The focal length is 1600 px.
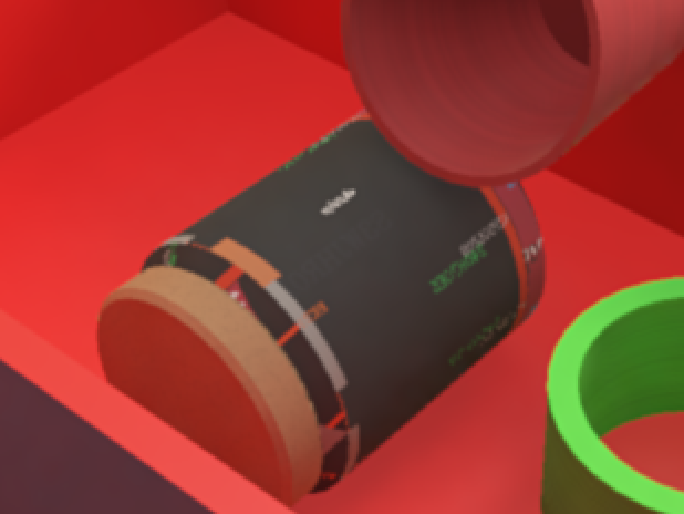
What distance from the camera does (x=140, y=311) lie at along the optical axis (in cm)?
42.4

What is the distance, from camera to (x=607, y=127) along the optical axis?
1.783 ft

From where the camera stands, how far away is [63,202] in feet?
1.875

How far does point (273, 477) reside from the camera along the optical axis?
420 mm

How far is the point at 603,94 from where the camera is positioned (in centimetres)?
40.9

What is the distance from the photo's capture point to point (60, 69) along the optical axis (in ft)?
1.992

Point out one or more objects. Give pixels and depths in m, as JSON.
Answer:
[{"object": "jar", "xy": [322, 309], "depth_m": 0.417}, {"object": "cup", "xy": [510, 21], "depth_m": 0.490}]

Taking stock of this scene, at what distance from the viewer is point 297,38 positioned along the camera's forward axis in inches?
25.19
